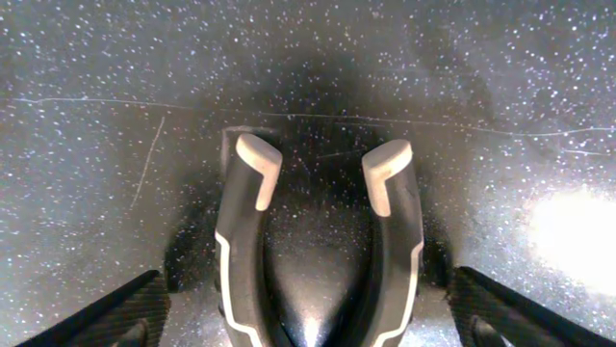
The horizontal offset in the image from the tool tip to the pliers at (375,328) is 0.021m to the right.
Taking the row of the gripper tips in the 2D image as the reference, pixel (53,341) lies below it.
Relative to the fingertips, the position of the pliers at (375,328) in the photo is lower.
